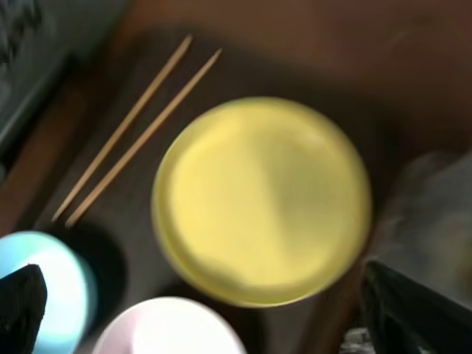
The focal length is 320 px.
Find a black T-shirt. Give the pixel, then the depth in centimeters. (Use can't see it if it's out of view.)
can't see it
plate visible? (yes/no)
Yes
